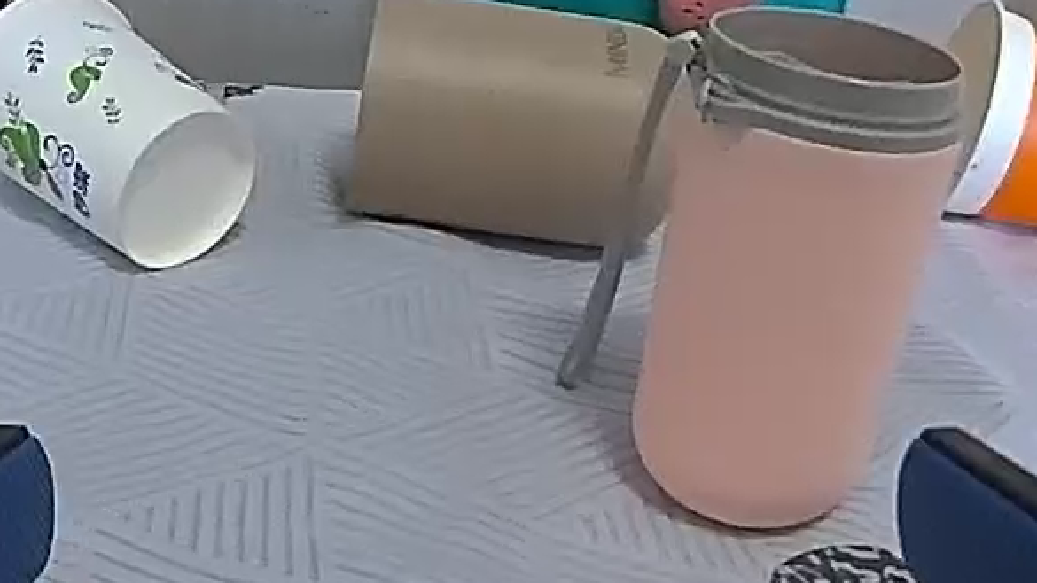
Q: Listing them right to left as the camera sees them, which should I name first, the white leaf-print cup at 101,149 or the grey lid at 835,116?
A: the grey lid
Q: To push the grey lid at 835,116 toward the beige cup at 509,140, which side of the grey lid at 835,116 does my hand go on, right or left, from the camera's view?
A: right
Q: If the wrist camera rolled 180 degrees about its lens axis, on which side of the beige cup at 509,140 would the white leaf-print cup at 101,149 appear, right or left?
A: right
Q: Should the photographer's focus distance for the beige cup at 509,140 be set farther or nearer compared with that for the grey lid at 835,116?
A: farther
